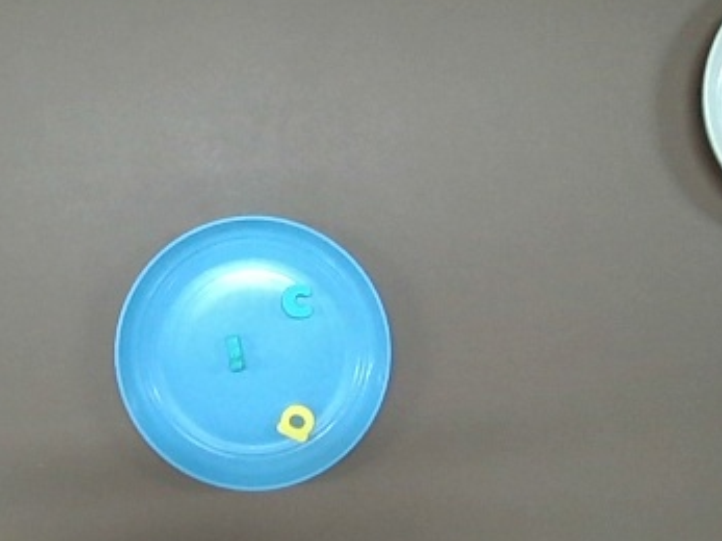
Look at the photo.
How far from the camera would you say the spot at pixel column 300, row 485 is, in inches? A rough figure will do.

24 inches.

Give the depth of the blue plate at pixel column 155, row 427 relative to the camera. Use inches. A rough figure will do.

22 inches.

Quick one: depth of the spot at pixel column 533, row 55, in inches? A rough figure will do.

25 inches.

